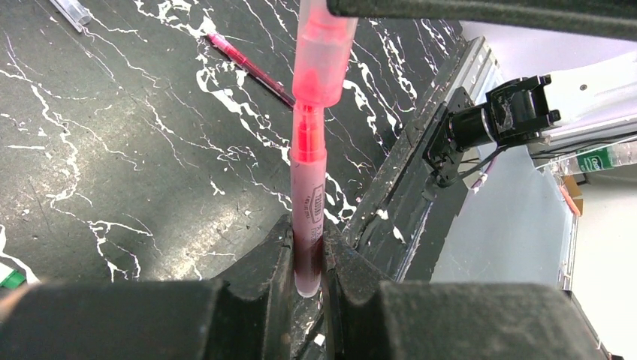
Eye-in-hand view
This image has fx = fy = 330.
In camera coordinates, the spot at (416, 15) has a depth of 6.0 centimeters.
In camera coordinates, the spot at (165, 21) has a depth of 27.5 centimeters.
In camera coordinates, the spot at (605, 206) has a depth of 239.6 centimeters.
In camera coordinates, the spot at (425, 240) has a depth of 44.2 centimeters.
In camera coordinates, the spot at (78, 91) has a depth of 22.8 centimeters.
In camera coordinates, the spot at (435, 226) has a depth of 46.1 centimeters.
